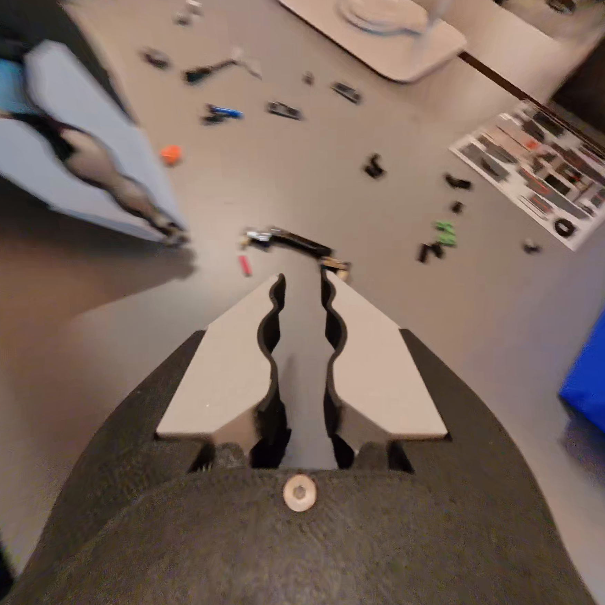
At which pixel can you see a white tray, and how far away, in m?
(420, 64), 0.332 m

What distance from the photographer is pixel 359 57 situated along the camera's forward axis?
322mm

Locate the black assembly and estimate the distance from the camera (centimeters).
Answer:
(294, 242), 21.5 centimeters

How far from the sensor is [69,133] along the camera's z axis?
22.3 centimetres

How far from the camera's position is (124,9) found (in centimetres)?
30.9

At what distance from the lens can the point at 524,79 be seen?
35.3 cm

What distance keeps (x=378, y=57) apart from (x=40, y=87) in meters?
0.347

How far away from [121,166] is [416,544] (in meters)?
0.200

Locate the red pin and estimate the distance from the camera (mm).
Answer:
[245,266], 205 mm

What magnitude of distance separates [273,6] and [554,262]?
17.29 inches

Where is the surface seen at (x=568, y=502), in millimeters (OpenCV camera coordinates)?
(167, 126, 175)

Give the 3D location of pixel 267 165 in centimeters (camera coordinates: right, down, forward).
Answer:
(-3.2, -12.5, 25.0)

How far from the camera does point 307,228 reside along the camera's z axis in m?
0.230

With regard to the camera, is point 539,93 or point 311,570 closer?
point 311,570

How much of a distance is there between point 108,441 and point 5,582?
34.6 cm

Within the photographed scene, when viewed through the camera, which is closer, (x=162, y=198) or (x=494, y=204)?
(x=162, y=198)

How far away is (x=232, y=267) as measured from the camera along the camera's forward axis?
0.685 feet

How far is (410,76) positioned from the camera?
0.319m

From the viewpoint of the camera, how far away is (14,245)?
19.5 cm

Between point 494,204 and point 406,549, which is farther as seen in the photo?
point 494,204
